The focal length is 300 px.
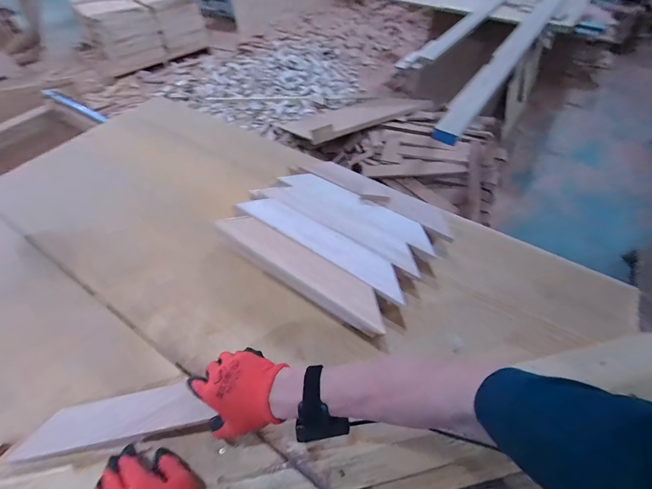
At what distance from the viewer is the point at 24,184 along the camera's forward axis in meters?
0.878

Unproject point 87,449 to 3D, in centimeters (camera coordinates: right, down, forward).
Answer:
(-34.5, 29.6, 42.9)

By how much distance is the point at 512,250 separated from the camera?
659mm

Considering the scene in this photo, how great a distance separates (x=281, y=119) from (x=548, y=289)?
6.958 feet

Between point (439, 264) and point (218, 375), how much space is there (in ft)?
1.543

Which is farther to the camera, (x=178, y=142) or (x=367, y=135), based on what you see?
(x=367, y=135)

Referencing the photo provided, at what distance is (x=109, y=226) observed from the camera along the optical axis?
0.606m

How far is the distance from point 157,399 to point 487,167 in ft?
6.356

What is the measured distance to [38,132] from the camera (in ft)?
4.358

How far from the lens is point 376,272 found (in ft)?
1.734

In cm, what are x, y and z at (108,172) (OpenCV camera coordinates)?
(-67.6, -22.5, 92.2)

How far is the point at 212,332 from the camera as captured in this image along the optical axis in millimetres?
557

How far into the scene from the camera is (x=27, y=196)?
0.843 meters

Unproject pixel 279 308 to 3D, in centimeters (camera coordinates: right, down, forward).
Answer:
(-9.0, 12.5, 58.1)

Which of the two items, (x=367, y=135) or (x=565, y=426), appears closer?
(x=565, y=426)

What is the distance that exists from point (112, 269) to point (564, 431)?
0.738m

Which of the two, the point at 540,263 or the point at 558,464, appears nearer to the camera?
the point at 558,464

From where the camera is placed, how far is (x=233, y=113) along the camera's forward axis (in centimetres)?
249.7

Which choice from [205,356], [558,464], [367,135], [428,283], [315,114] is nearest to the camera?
[558,464]

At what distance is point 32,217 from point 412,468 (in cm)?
106.8

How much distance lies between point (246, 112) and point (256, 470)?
8.386ft

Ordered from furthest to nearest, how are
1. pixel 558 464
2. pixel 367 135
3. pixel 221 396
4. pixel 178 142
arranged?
pixel 367 135, pixel 178 142, pixel 221 396, pixel 558 464

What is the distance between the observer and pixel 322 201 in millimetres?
649
